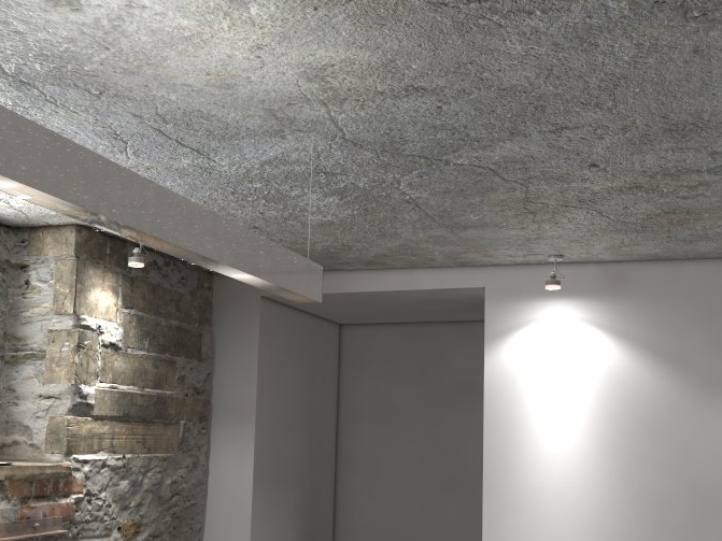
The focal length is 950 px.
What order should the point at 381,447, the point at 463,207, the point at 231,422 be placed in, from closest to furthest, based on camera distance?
the point at 463,207 → the point at 231,422 → the point at 381,447

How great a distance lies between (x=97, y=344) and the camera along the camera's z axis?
4.37m

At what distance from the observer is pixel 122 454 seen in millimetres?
4534

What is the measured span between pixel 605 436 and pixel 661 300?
0.72 metres

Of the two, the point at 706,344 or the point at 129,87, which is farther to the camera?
the point at 706,344

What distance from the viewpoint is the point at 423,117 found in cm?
278

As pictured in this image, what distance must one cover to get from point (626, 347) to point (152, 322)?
2.39 meters

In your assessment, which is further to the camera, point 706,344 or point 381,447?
point 381,447

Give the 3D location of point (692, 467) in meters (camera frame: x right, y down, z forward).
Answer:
(1.57, 0.94, 4.59)

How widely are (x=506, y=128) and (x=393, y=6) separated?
87 centimetres

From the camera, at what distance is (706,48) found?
7.46ft

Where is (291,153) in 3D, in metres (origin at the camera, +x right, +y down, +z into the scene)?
(-0.23, -0.39, 3.15)

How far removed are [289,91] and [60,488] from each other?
7.61ft

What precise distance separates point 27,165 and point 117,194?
0.89 ft

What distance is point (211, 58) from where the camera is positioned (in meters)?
2.38

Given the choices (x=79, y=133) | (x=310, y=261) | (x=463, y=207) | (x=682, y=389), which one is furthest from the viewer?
(x=682, y=389)

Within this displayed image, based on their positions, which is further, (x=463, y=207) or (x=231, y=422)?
(x=231, y=422)

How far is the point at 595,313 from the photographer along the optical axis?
15.9 ft

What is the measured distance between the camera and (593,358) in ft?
15.8

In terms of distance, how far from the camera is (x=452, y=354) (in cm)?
644

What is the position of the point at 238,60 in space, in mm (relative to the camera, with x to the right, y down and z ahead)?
(-306, -522, 2385)

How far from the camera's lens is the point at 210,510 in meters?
5.33

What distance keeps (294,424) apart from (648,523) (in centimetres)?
221
